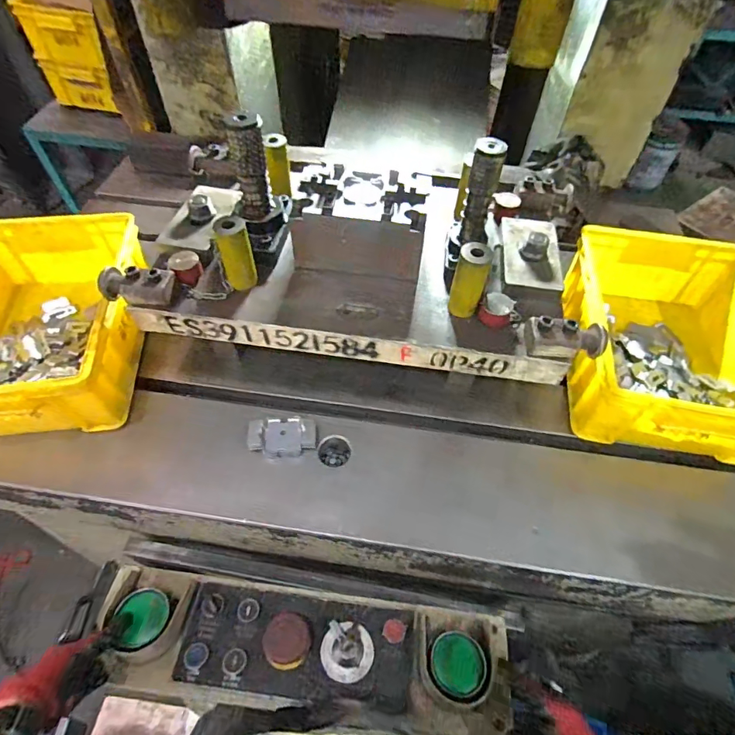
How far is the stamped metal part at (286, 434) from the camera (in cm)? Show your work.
Endpoints: (246, 439), (317, 436)
True size ≈ 9.8 cm
Size in pixels = √((317 - 246)² + (439 - 436)²) = 71 px
Focal length ≈ 450 px
Distance = focal length · true size / size in pixels = 450 · 9.8 / 71 = 62.1 cm
